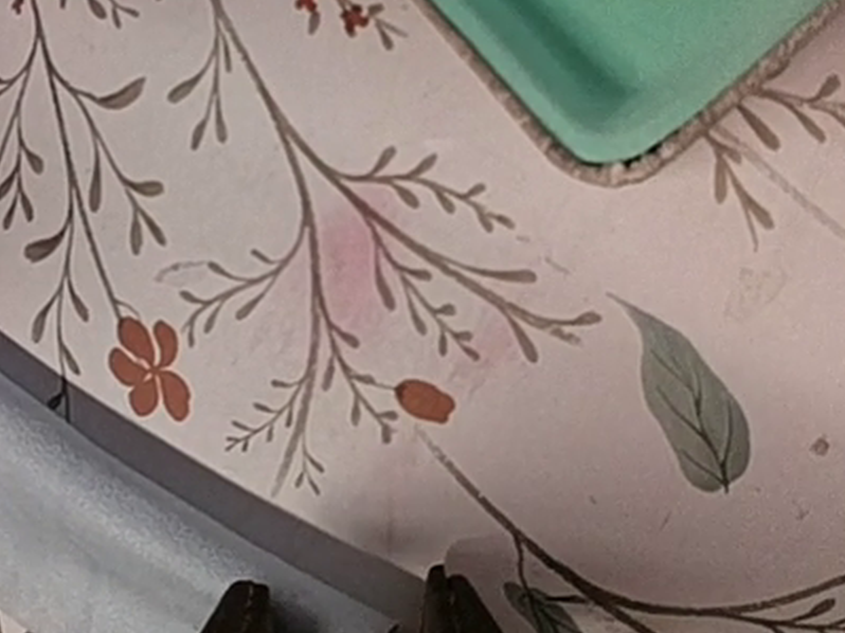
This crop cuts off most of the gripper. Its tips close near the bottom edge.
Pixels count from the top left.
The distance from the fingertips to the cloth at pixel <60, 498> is 63 millimeters.
